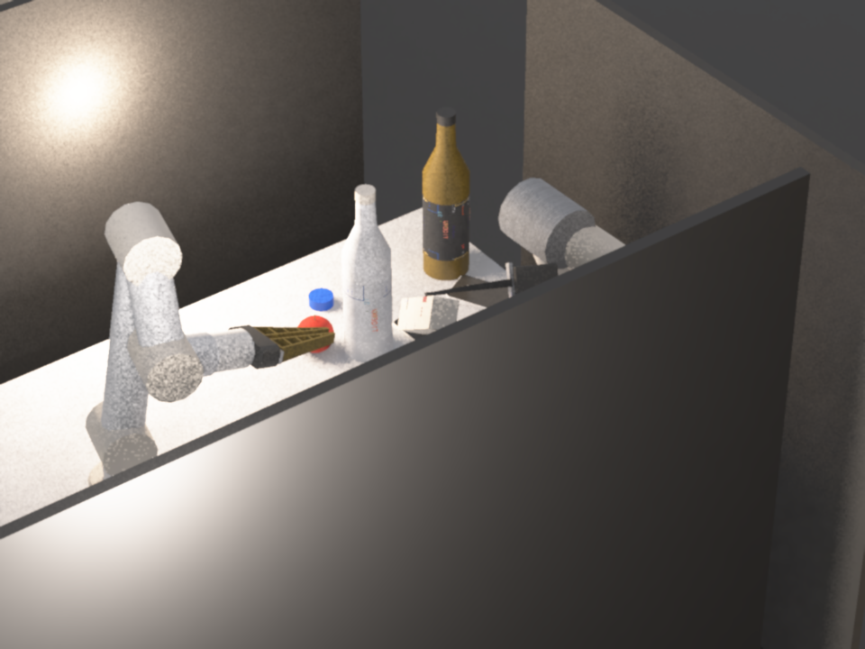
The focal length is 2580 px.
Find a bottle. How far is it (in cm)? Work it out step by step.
Pixel: (446, 205)
Edge pixels: (423, 194), (469, 194)
Span in the image = 469 - 423 = 46 px
True span ≈ 7.5 cm
Distance = focal length · true span / span in the image = 2580 · 7.5 / 46 = 420.7 cm
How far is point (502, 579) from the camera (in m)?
3.529
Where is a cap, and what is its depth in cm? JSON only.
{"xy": [321, 299], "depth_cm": 413.6}
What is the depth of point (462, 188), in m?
4.107
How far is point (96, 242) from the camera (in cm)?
423.2
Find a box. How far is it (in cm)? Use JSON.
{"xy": [427, 314], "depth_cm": 361.5}
